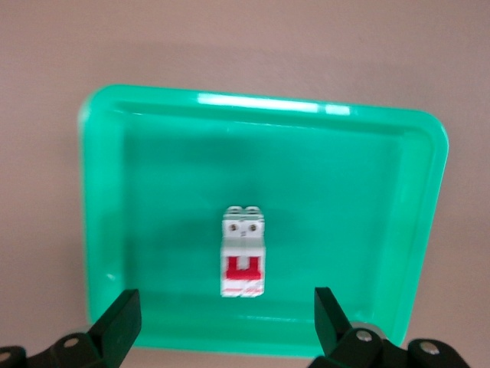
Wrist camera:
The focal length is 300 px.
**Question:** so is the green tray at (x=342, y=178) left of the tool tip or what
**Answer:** No.

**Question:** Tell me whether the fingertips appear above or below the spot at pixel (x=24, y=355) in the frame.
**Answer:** Above.

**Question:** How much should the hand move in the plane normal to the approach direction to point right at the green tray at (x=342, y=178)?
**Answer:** 11.0 centimetres right, then 5.0 centimetres up.

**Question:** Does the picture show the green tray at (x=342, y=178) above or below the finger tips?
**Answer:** Above.

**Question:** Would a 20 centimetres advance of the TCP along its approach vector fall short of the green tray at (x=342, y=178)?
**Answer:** No.

